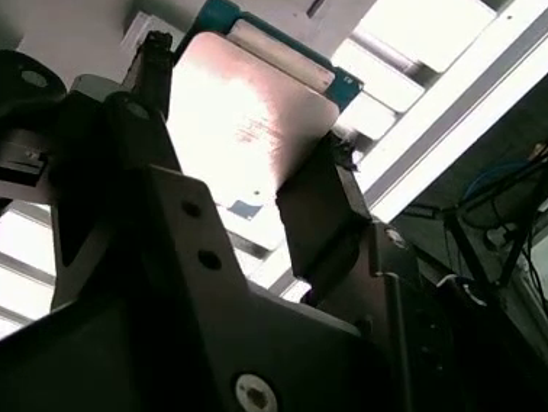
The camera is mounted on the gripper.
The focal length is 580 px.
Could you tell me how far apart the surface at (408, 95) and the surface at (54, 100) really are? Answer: 184 mm
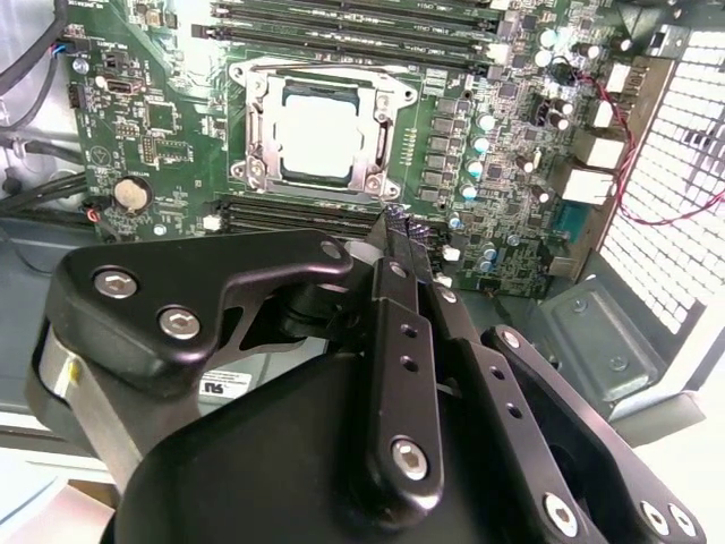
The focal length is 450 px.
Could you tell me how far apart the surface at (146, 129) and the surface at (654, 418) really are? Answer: 290 mm
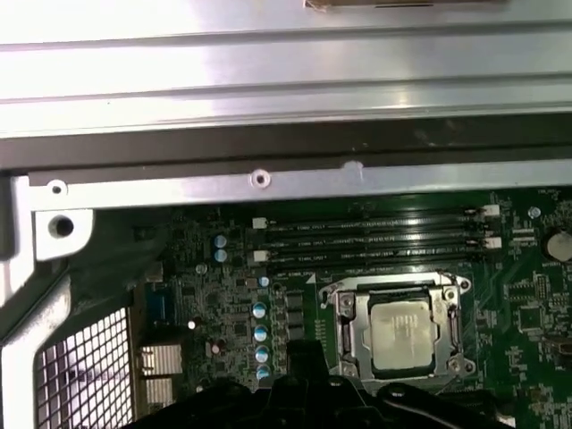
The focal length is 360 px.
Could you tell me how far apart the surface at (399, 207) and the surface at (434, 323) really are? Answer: 79 mm
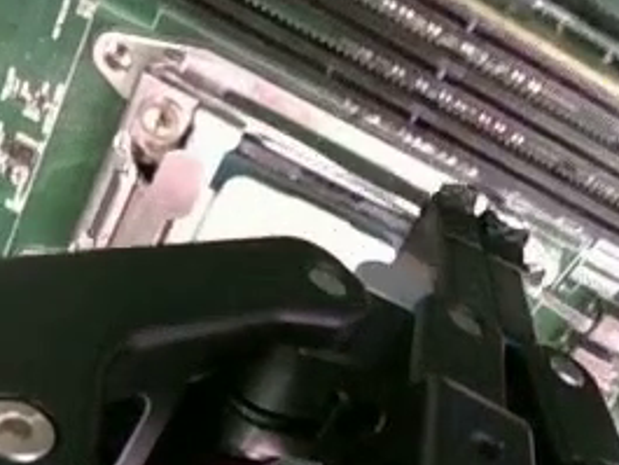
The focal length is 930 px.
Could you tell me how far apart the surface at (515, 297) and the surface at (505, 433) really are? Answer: 44 mm
